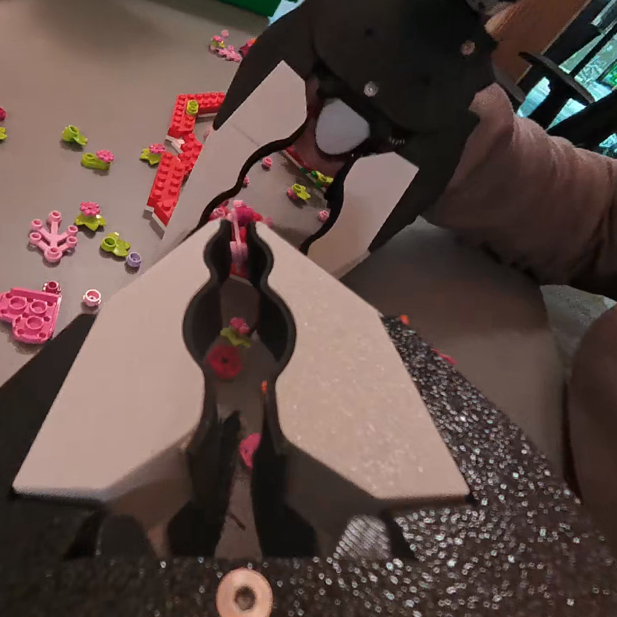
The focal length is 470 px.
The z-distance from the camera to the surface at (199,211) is 7.6 in.
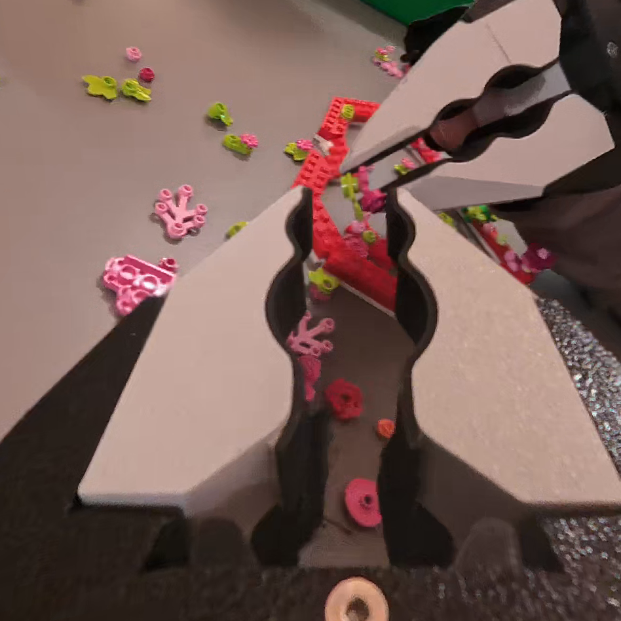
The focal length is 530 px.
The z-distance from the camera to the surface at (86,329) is 7.1 in.
